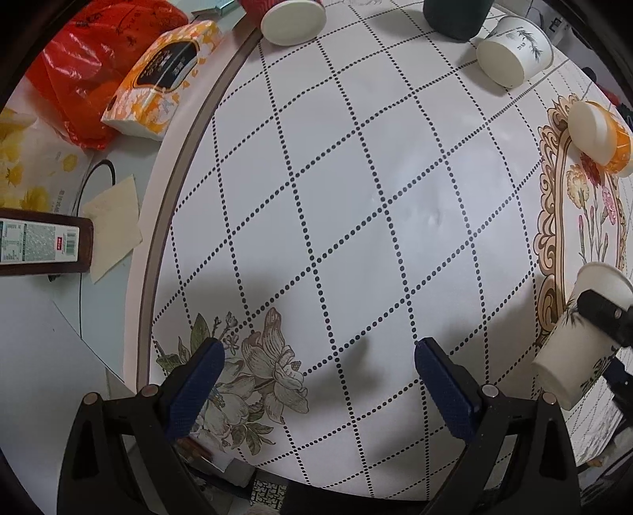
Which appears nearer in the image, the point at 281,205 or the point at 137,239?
the point at 281,205

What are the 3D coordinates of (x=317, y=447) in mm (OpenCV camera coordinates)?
(0, 154, 168)

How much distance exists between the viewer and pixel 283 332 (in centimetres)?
17.1

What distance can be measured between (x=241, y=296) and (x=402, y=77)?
22.7 cm

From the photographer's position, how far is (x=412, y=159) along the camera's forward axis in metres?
0.154

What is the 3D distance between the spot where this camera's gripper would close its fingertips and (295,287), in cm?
4.6

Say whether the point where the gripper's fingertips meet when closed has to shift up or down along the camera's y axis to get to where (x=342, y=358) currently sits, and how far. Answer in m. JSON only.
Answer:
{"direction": "down", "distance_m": 0.029}

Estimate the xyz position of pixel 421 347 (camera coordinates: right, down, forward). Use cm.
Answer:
(5.1, 3.9, 10.8)

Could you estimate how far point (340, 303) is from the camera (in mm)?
164

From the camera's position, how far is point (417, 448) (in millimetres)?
156

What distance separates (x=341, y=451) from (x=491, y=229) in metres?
0.218

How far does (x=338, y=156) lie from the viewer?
162 millimetres

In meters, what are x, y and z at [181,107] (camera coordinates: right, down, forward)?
(-0.135, -0.159, 0.173)

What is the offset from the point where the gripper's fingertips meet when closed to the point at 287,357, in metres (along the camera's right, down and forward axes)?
(-0.022, 0.031, 0.040)

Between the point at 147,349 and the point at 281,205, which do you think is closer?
the point at 281,205

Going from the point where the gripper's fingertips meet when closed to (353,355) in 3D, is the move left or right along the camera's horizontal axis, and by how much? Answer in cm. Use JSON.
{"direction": "right", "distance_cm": 2.5}

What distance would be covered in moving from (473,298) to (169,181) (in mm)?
273

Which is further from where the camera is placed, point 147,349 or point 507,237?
point 147,349

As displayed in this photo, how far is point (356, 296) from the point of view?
0.532 feet

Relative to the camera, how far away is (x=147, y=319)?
0.191 metres

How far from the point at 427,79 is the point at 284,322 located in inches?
9.35

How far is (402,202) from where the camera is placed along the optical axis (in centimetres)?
15.6

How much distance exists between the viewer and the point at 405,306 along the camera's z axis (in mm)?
158

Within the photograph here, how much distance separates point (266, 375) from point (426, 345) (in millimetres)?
123

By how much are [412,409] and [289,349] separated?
109mm
